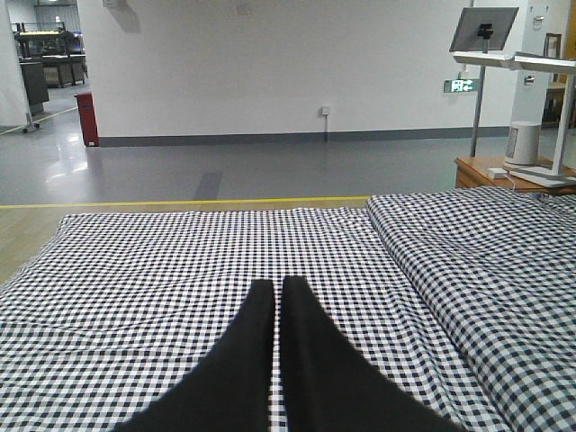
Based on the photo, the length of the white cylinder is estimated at 0.18 metres.
